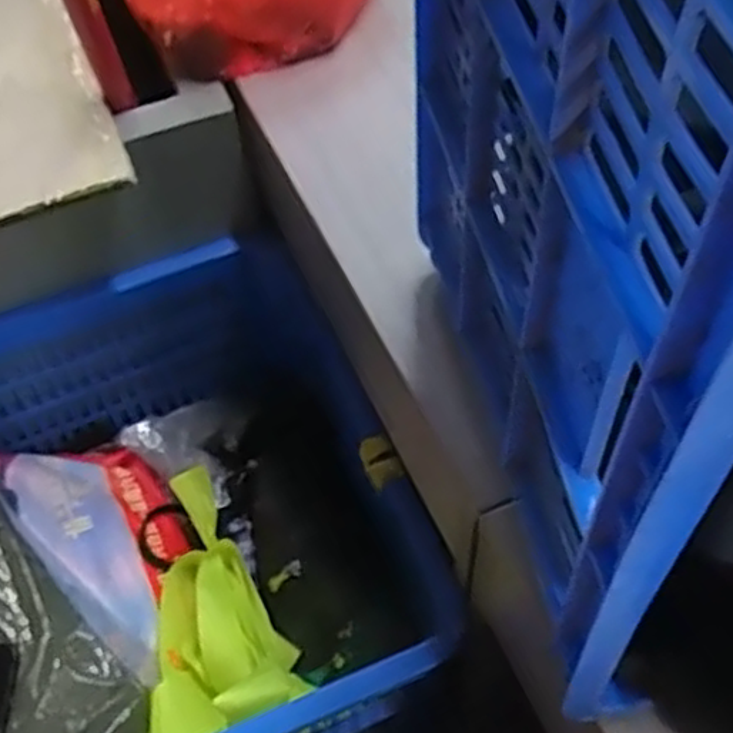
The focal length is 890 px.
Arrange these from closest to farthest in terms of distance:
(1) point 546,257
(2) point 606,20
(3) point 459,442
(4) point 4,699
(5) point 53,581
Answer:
(2) point 606,20 < (1) point 546,257 < (3) point 459,442 < (4) point 4,699 < (5) point 53,581

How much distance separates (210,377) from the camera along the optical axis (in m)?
0.932

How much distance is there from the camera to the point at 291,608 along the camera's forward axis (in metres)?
0.778

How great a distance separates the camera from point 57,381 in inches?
32.13

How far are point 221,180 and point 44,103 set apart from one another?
159 mm

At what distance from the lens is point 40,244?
26.98 inches

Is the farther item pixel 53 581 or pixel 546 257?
pixel 53 581

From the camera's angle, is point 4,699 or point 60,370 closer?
point 4,699

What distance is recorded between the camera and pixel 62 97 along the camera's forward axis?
699 mm

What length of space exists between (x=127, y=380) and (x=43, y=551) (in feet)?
0.585

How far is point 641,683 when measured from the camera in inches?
16.44

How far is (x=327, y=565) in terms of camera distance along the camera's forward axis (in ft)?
2.443

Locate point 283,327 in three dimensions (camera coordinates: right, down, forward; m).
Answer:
(-0.085, -0.040, 0.920)

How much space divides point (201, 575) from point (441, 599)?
0.274 meters

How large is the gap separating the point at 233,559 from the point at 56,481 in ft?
0.599

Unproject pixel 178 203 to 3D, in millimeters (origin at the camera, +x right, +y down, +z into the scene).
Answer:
(-165, -143, 791)

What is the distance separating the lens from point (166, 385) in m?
0.909

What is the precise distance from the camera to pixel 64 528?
80.7 cm

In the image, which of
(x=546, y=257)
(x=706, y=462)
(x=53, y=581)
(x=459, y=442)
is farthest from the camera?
(x=53, y=581)

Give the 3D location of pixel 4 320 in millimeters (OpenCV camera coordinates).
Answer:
(-306, -39, 764)

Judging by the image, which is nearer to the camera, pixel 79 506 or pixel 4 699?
pixel 4 699

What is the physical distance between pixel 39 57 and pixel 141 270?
0.185 m

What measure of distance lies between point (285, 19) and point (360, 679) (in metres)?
0.486
